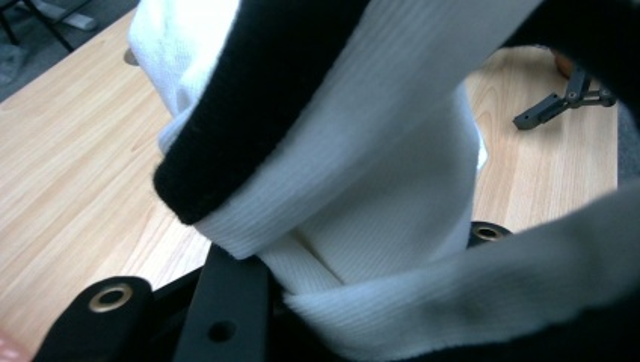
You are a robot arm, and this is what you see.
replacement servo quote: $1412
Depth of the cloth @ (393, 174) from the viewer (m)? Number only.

0.064

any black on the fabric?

Yes, black bands

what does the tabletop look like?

It's a light wood-grain surface.

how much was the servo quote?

$1412

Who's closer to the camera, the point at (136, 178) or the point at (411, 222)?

point at (411, 222)

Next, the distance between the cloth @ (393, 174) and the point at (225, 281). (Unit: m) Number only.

0.039

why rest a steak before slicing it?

Resting helps it hold on to more of its juices when you cut it.

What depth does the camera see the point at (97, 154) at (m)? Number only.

0.318

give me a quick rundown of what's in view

A white, ribbed piece of fabric with black bands fills most of the view, bunched up close to the camera. Black gripper parts with brass-colored rings are at the bottom, over a light wood-look table. Another black mechanical part is near the top right, and some dark floor shows at the top left.

